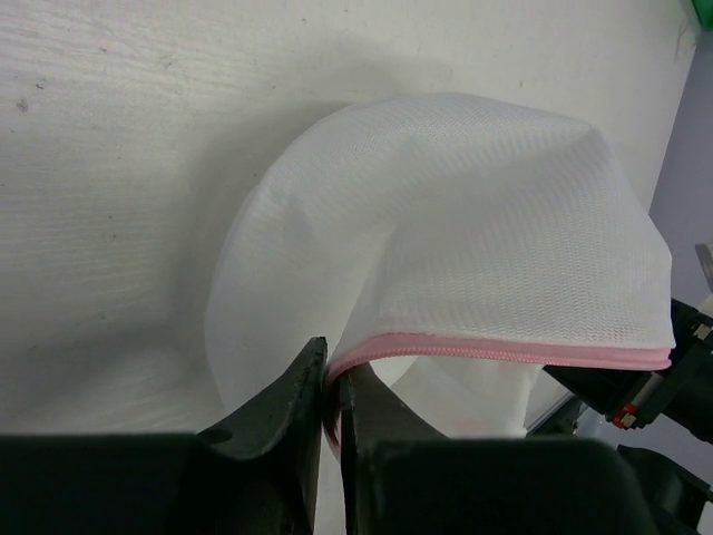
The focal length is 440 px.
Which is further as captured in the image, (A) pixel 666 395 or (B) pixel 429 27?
(A) pixel 666 395

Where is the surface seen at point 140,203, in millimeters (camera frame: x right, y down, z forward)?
(-69, -21, 134)

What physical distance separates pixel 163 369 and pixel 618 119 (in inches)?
18.01

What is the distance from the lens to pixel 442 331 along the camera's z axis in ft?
0.389

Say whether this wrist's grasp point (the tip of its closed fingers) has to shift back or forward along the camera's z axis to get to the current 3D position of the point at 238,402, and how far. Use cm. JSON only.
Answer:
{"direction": "back", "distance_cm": 5.9}

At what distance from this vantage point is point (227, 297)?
0.164 m

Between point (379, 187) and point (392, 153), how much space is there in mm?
15

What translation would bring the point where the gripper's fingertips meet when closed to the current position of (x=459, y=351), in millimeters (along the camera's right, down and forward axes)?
(34, -3, -33)

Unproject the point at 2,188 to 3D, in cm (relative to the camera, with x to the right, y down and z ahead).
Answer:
(-9.2, -2.1, 10.9)

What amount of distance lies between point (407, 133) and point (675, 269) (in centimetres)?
65.1

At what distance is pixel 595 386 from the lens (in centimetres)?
33.4

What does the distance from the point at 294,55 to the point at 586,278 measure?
126 mm

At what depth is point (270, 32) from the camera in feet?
0.487

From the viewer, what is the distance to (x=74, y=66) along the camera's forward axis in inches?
4.44

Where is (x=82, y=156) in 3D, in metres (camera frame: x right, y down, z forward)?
(-0.078, -0.032, 0.119)

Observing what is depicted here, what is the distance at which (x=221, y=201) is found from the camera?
0.500 feet

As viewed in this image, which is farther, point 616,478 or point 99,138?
point 99,138

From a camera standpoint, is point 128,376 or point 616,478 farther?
point 128,376

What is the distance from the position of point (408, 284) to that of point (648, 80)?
48.4 centimetres

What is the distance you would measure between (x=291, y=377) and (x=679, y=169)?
0.719 meters

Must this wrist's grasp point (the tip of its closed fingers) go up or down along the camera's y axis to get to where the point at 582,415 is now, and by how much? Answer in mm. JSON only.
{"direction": "down", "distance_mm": 189}

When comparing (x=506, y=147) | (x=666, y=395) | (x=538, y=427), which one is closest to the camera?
(x=506, y=147)

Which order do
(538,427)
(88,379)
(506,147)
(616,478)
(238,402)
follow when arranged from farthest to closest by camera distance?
(538,427) → (506,147) → (88,379) → (238,402) → (616,478)

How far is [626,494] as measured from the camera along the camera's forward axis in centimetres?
3.2

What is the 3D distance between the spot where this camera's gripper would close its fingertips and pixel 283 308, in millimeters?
43

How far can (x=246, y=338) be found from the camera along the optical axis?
6.86 inches

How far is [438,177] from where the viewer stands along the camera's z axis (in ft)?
0.549
